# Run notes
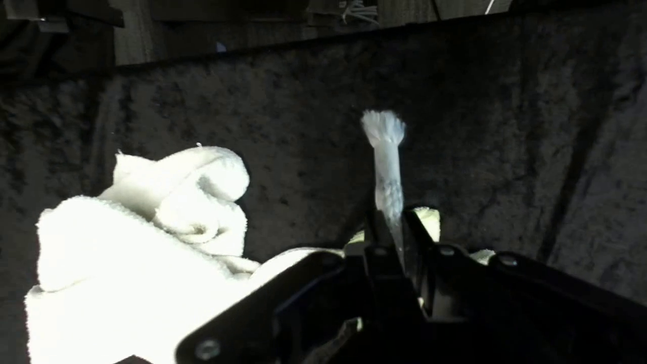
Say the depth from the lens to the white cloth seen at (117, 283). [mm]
266

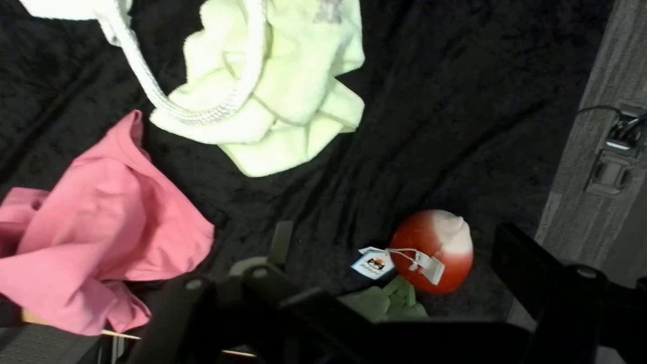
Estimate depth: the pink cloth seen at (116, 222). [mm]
333

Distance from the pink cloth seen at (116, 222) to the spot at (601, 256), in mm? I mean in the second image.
1666

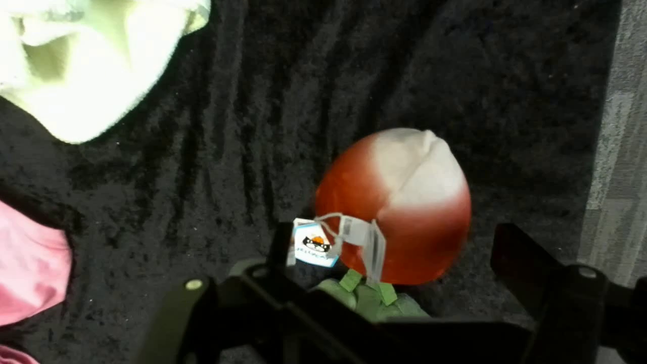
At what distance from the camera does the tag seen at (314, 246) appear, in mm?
253

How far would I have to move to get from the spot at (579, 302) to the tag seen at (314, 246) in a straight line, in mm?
175

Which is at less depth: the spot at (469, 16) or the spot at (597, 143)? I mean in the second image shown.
spot at (469, 16)

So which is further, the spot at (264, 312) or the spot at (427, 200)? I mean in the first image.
spot at (427, 200)

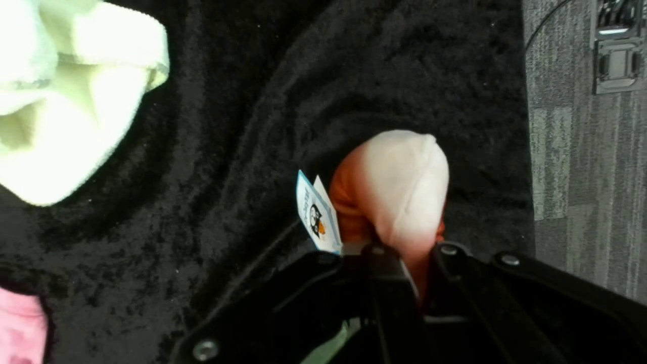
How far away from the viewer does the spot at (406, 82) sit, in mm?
234

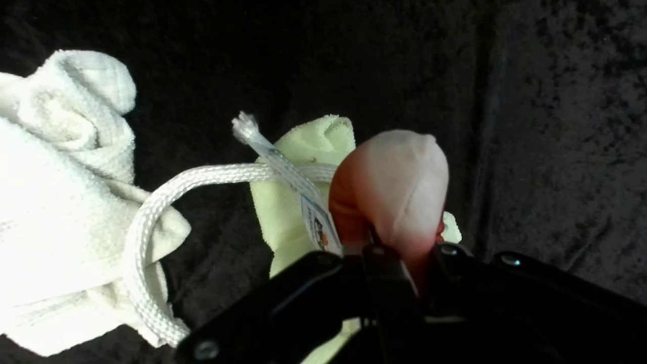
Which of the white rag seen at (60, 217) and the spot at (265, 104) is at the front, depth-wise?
white rag seen at (60, 217)

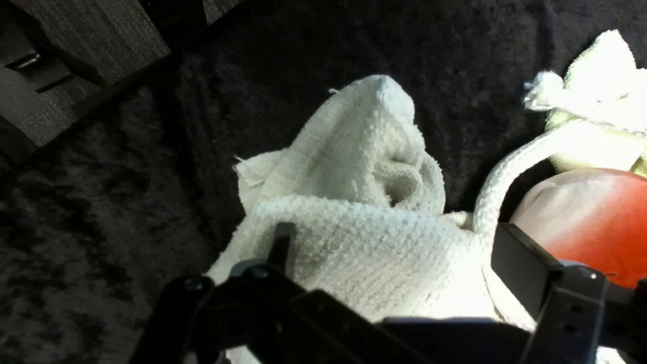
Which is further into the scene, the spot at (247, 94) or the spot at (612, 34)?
spot at (612, 34)

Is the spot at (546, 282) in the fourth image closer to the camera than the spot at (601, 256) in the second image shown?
Yes.

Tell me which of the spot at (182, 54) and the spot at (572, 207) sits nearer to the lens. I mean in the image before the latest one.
spot at (182, 54)

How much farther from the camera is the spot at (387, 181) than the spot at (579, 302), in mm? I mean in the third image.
71

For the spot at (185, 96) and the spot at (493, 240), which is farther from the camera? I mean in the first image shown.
spot at (493, 240)

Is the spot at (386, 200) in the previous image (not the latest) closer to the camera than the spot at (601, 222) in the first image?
Yes.

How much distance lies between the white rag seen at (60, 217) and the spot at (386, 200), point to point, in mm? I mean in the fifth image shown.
205

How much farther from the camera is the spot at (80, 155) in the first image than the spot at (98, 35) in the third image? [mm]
97

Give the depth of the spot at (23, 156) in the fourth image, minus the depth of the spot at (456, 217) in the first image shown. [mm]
-96

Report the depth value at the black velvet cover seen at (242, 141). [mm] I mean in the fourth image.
239

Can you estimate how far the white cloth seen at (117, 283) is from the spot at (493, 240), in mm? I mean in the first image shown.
298

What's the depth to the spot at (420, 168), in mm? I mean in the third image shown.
164

